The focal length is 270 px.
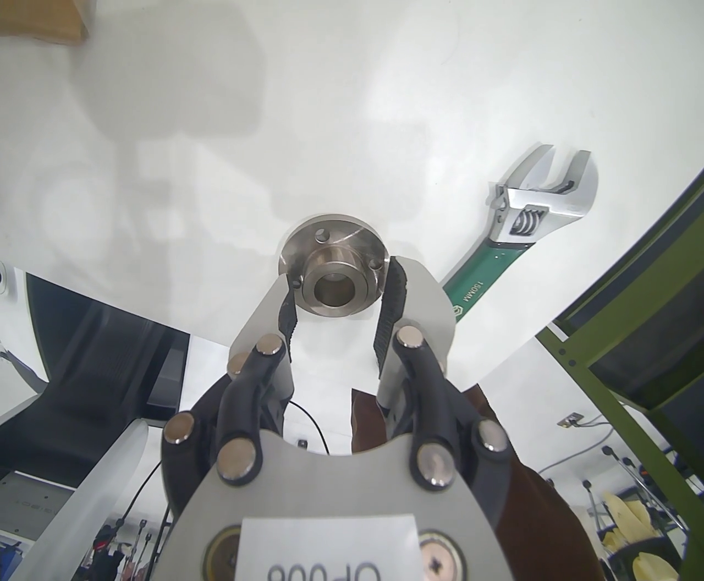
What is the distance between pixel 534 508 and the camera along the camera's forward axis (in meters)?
0.38

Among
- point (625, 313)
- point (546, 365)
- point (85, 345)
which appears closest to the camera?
point (625, 313)

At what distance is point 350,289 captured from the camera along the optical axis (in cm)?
12.5

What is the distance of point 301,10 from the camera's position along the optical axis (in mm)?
85

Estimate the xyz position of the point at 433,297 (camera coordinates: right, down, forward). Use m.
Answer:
(0.035, 0.006, 0.100)

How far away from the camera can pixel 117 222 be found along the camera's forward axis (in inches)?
4.87

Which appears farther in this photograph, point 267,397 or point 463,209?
point 463,209

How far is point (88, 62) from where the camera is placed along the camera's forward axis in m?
0.09

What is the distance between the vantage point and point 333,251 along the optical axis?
120mm

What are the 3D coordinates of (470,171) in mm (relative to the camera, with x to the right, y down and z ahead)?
(57, -49, 114)

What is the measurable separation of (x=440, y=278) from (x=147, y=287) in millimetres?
162

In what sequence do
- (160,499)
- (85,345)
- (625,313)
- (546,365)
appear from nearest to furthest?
(625,313), (85,345), (546,365), (160,499)

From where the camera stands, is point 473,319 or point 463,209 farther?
point 473,319

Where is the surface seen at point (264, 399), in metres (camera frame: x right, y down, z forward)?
(-0.022, 0.033, 0.074)

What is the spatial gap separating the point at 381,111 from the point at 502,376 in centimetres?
142.0

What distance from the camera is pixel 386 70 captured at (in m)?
0.10

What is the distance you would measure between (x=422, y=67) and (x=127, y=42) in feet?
0.36

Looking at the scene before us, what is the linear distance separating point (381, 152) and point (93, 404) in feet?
2.19

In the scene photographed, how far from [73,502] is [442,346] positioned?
1.812 ft

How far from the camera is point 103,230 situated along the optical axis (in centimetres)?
12.6

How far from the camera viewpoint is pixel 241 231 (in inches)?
5.04

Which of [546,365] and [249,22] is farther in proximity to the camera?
[546,365]

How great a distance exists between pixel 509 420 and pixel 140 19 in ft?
6.05
